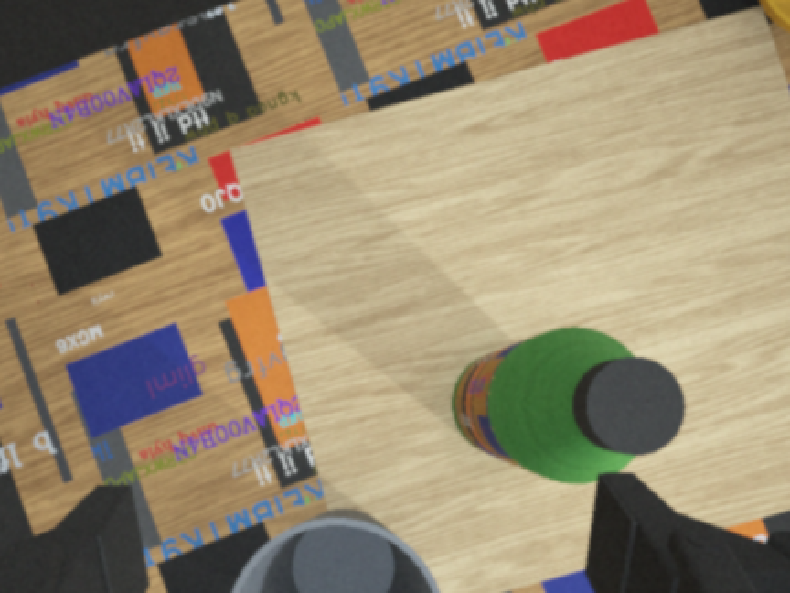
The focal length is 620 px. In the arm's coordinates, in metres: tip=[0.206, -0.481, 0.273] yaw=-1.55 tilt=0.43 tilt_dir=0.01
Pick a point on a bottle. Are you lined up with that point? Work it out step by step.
Bottle: at (551, 405)
Spot straight below the gripper: (363, 441)
Offset right in the image ≈ 0.065 m
Offset up in the image ≈ 0.021 m
Image right, in the arm's axes = (cos(yaw), sin(yaw)) = (cos(-1.55), sin(-1.55)) = (0.021, -1.000)
Image up, in the arm's axes = (-sin(yaw), cos(yaw)) = (1.000, 0.021)
Move = offset right · image right + offset up · image up = 0.065 · (0.021, -1.000) + 0.021 · (1.000, 0.021) = (0.022, -0.065) m
New position = tip + move = (0.206, -0.481) + (0.022, -0.065) = (0.228, -0.546) m
Distance to move = √(0.022² + (-0.065)²) = 0.069 m
Lined up (within 0.02 m)? 0.069 ≥ 0.02, so no
